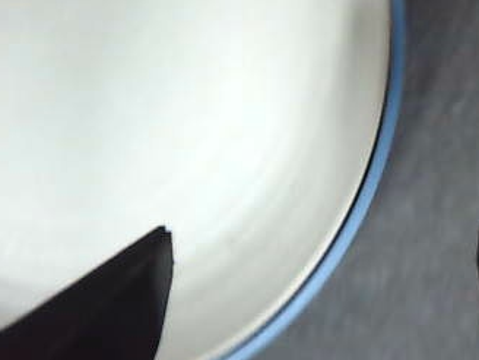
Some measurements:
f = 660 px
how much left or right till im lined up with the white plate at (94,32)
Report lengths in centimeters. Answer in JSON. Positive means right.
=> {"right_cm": -7.1}
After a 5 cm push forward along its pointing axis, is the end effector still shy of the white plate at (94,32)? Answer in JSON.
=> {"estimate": true}
